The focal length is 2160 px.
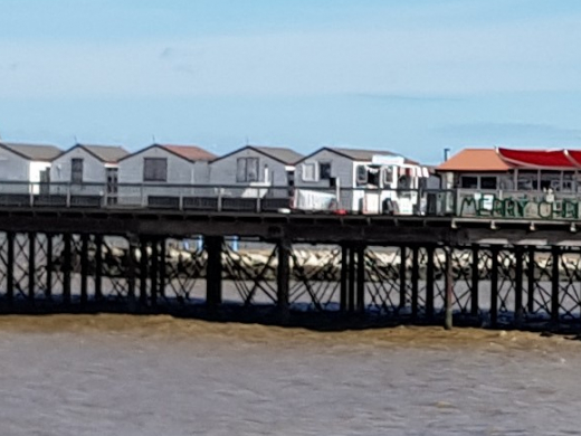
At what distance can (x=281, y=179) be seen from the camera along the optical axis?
229ft

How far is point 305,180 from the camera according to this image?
70609 millimetres

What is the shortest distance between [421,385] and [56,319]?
1778 cm

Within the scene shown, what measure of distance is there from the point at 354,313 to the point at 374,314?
30.1 inches

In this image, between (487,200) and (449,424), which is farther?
(487,200)

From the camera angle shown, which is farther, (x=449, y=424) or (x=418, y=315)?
(x=418, y=315)

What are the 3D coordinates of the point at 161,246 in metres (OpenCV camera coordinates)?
(-3.76, 0.84, 64.06)

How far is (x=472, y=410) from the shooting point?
33.5 meters

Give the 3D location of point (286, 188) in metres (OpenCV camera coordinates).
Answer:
(-0.09, -0.74, 54.23)

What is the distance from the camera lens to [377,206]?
63.5 meters

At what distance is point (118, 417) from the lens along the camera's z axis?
105 feet

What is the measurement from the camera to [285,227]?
53.8 meters

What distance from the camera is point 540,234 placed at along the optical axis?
2014 inches

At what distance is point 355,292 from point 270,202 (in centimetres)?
1696

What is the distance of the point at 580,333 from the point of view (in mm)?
50275

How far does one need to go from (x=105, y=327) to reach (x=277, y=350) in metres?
7.49

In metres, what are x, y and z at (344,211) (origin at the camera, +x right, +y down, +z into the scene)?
(1.38, -0.16, 55.01)

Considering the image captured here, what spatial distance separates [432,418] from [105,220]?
26.1 meters

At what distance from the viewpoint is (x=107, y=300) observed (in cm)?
5932

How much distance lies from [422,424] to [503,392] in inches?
216

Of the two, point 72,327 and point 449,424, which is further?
point 72,327
